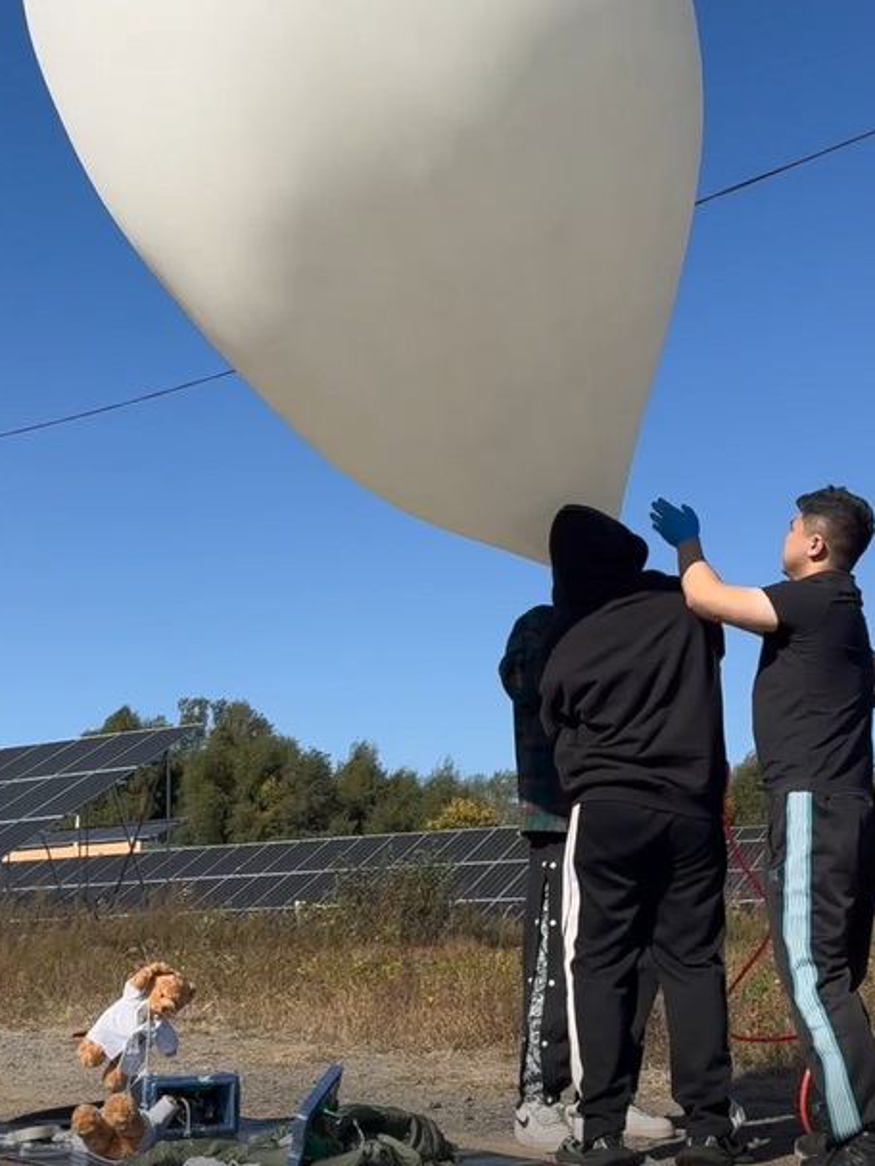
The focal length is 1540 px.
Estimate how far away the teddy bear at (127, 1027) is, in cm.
387.1
